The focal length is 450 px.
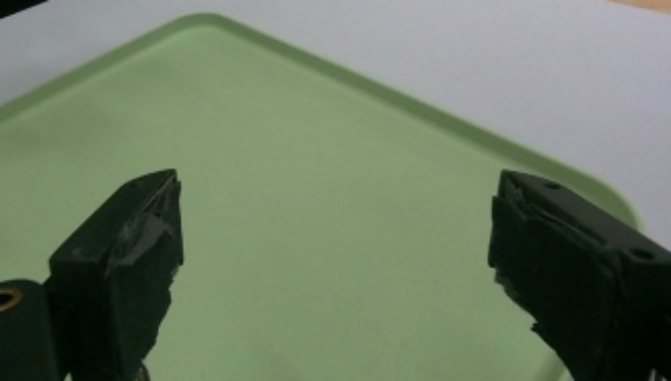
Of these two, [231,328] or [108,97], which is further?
[108,97]

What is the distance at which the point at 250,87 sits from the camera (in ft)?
1.09

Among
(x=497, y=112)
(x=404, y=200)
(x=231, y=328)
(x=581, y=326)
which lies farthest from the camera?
(x=497, y=112)

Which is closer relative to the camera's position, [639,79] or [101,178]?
[101,178]

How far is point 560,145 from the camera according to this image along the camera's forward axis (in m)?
0.28

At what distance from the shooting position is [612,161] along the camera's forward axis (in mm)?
271

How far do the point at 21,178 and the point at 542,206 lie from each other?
31.3 centimetres

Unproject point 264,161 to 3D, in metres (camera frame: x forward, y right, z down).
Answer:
(0.279, -0.045, -0.018)

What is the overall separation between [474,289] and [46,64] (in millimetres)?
390

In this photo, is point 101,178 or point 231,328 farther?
point 101,178

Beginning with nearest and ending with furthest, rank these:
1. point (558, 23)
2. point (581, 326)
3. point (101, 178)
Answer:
point (581, 326) → point (101, 178) → point (558, 23)

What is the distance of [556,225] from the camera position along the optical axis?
8.1 cm

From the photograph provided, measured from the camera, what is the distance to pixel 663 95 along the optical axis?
308mm

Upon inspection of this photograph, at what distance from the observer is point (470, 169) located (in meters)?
0.27

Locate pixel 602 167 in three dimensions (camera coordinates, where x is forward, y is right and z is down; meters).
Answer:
(0.268, 0.152, -0.013)

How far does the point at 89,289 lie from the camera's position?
6.4 centimetres

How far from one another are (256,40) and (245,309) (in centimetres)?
24.3

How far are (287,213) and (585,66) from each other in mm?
243

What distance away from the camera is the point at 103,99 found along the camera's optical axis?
13.02 inches

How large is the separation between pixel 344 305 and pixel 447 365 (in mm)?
51

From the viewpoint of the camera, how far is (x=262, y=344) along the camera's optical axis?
0.669 ft

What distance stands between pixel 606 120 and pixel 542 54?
0.08 metres

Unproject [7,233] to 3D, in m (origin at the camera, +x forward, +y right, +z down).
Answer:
(0.250, -0.195, 0.026)
